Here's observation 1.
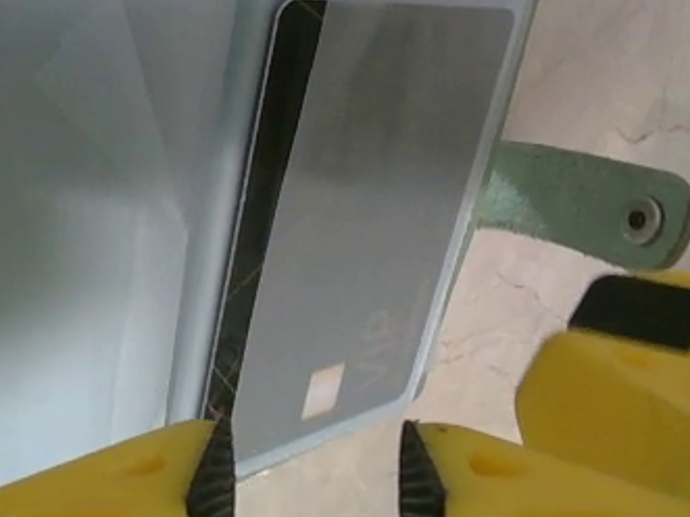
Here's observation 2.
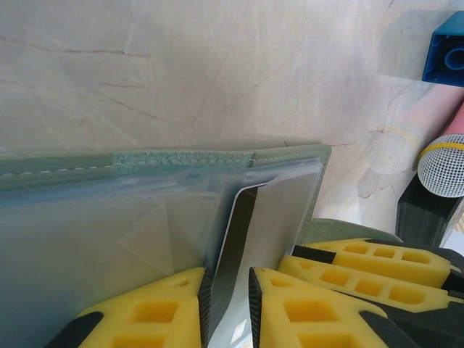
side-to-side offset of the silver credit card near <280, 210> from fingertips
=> 2.1 centimeters right
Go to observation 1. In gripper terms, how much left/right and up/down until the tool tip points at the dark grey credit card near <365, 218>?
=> 0.9 centimeters right / 0.0 centimeters up
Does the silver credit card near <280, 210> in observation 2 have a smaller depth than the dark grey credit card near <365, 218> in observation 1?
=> yep
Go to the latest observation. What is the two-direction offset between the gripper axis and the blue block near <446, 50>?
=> 13.4 centimeters right / 6.5 centimeters up
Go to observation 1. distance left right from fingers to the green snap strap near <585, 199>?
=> 5.7 centimeters right
